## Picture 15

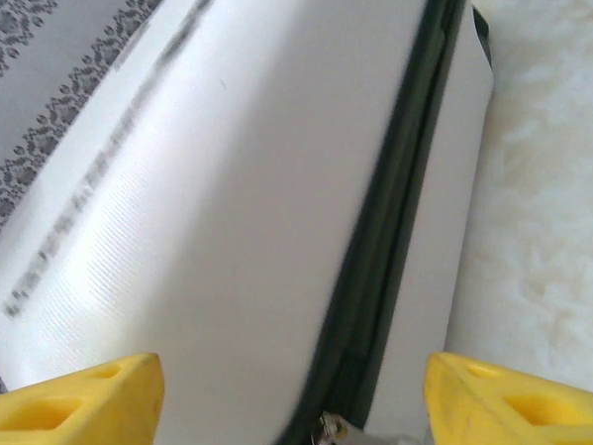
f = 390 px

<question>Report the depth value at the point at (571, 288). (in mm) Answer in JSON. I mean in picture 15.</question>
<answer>{"estimate_mm": 214}</answer>
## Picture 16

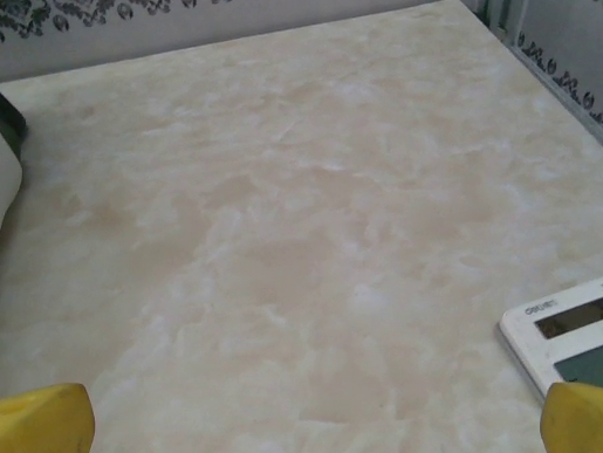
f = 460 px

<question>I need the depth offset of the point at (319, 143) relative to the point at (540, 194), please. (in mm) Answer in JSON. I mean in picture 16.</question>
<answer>{"estimate_mm": 57}</answer>
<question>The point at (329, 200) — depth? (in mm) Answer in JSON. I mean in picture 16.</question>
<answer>{"estimate_mm": 299}</answer>
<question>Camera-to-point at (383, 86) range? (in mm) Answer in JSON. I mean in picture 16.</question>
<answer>{"estimate_mm": 379}</answer>
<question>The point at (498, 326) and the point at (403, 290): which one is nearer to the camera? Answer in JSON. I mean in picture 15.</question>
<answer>{"estimate": "point at (403, 290)"}</answer>
